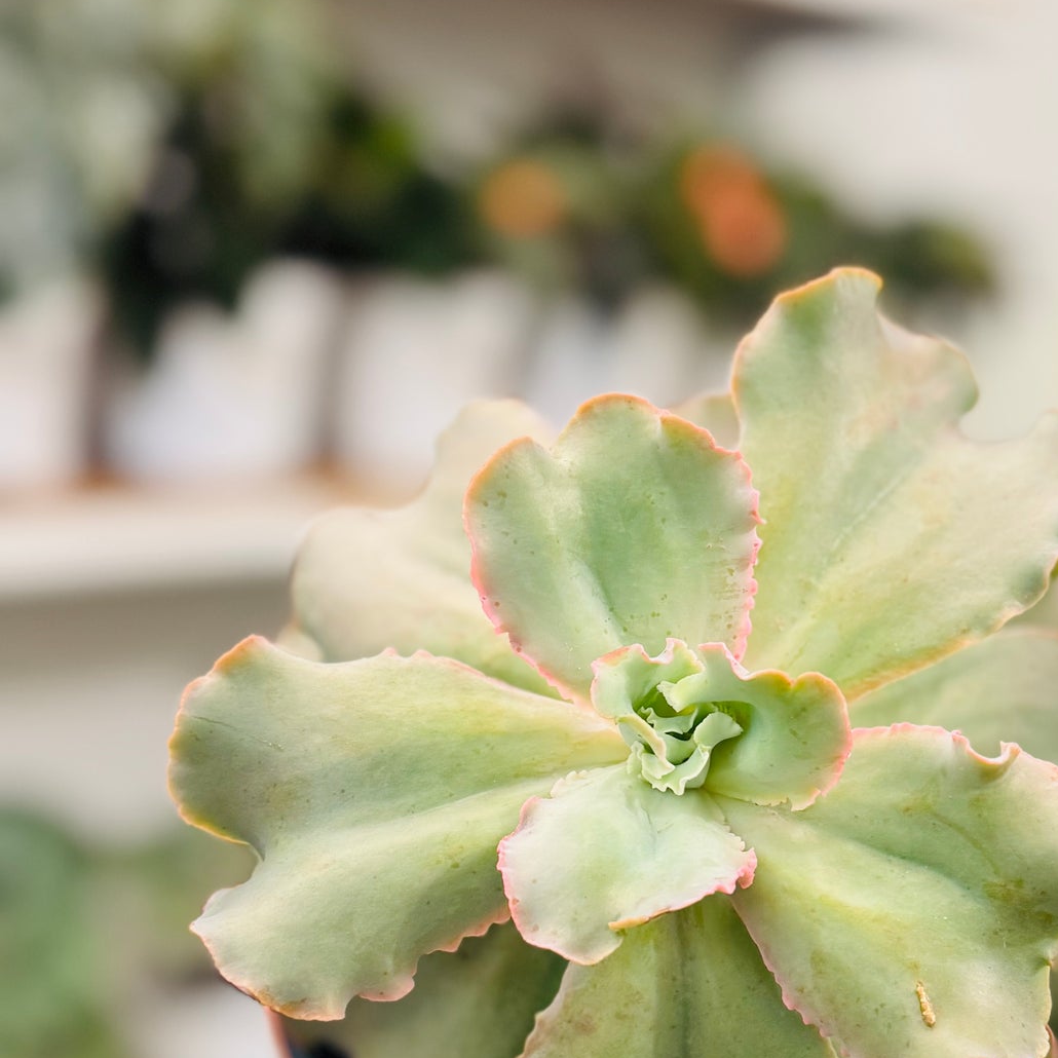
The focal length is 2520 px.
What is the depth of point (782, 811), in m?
0.528
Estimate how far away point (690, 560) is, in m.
0.524
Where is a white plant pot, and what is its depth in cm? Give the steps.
Location: (232, 386)
Opposite edges: (129, 478), (339, 288)
Apparent span = √((339 − 129)² + (478 − 288)²) = 283 px
True span ≈ 14.6 cm
Depth = focal length × true span ÷ apparent span = 2520 × 14.6 ÷ 283 = 130.0 cm
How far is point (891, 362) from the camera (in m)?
0.551
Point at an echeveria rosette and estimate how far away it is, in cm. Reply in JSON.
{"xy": [697, 828], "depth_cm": 51.3}
